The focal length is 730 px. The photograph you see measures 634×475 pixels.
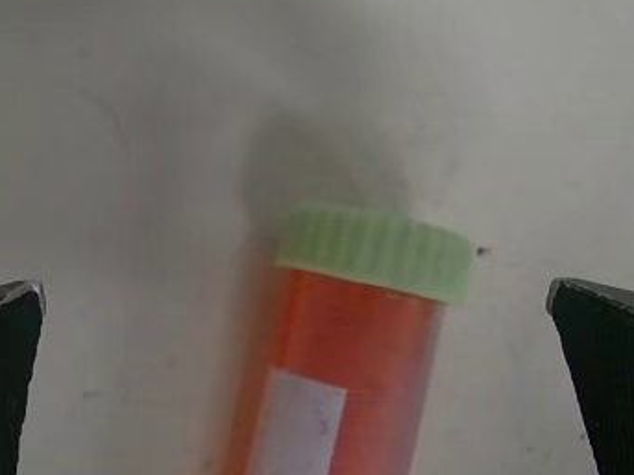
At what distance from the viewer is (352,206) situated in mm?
149

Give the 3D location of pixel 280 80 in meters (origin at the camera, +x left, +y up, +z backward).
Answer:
(0.007, 0.031, -0.144)

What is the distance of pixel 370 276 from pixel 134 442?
0.05 meters

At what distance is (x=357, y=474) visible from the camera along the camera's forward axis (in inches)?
5.08

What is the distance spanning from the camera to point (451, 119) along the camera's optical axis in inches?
6.20

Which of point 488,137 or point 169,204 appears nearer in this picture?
point 169,204

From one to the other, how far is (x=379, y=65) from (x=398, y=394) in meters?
0.07

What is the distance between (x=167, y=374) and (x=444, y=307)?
0.06m

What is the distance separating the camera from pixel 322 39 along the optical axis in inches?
5.80

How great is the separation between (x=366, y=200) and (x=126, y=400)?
62mm

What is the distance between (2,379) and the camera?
0.08 metres

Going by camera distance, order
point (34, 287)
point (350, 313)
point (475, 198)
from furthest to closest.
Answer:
point (475, 198) > point (350, 313) > point (34, 287)

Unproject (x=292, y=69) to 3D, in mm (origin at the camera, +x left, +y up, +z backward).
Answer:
(5, 33, -145)

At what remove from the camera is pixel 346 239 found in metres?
0.13

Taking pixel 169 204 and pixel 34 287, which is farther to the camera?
pixel 169 204

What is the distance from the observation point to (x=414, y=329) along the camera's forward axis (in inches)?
5.23

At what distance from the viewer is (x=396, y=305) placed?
5.12 inches

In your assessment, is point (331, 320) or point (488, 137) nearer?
point (331, 320)

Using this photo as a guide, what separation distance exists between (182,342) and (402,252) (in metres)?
0.04

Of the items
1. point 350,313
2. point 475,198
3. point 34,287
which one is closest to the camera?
point 34,287

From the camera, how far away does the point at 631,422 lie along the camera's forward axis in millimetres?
86

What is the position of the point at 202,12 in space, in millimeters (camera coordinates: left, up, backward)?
(22, 43, -138)

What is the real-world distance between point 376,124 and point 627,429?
0.08m
